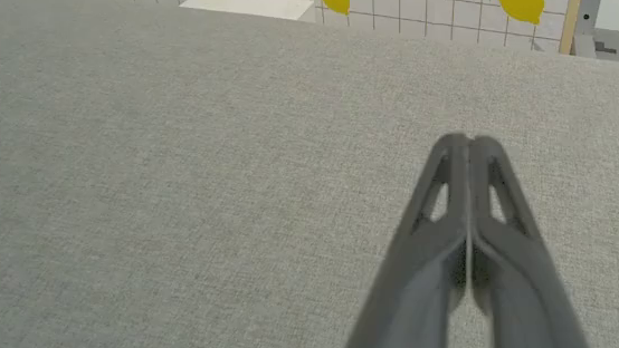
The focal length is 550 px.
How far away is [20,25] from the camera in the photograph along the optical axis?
50.1 centimetres

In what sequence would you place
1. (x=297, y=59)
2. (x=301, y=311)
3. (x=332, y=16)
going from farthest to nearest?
(x=332, y=16), (x=297, y=59), (x=301, y=311)

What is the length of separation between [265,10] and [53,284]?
0.793 metres

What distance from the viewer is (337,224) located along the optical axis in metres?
0.290

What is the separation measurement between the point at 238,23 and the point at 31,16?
0.175 m

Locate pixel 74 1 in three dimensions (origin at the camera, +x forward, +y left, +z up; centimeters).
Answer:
(54.7, 21.0, 15.8)

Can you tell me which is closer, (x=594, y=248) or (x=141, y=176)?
(x=594, y=248)

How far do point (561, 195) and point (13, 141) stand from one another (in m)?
0.318

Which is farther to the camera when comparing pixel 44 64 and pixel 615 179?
pixel 44 64

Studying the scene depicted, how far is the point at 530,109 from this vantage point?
0.351 m

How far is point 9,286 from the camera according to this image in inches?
11.40

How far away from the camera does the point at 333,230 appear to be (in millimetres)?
287

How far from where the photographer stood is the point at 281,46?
1.462 feet

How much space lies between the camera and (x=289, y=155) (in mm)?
333

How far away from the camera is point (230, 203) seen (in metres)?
0.309

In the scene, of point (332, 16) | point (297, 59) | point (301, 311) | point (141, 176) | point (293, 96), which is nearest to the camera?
point (301, 311)

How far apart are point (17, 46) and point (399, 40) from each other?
290 mm

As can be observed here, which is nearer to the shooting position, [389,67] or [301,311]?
[301,311]

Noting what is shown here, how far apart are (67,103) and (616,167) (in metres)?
0.346

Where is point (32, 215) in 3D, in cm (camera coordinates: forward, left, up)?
(31.9, 13.5, -1.9)

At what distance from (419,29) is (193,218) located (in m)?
0.756

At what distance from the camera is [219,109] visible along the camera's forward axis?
375 millimetres

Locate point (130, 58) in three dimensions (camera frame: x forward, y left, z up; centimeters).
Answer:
(43.9, 12.8, 8.6)
